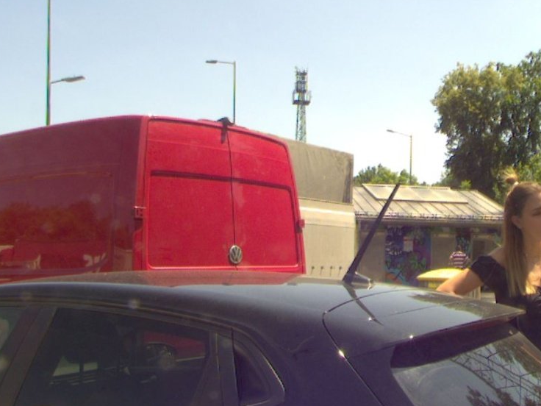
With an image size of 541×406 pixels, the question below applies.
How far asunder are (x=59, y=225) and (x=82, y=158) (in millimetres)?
520

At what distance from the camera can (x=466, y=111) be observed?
60926mm

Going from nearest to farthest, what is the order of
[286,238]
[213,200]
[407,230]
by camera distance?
[213,200] < [286,238] < [407,230]

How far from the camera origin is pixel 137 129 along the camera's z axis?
518 cm

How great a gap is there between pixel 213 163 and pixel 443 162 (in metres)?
60.2

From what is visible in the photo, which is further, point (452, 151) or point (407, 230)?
point (452, 151)

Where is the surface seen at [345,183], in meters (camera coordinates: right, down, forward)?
(0.99, -0.24, 9.45)

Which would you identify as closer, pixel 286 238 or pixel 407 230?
pixel 286 238

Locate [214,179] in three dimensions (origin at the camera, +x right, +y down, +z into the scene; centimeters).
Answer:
(-41, -16, 552)

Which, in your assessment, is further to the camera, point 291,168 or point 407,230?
point 407,230

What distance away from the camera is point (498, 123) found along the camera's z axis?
65960 mm

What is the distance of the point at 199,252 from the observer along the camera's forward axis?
5.32 metres

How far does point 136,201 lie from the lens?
5068 millimetres

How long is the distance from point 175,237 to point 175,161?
528 mm

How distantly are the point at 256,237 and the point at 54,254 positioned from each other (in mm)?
1506

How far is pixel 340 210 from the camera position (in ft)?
30.5

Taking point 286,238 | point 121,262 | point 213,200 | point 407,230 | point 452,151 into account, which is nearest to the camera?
point 121,262

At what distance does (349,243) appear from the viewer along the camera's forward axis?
30.7 ft

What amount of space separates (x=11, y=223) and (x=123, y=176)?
139 centimetres

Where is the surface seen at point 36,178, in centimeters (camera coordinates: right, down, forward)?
(-180, -17, 588)

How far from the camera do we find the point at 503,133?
6187 cm

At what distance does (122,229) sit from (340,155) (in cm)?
475

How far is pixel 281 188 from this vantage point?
6.11m
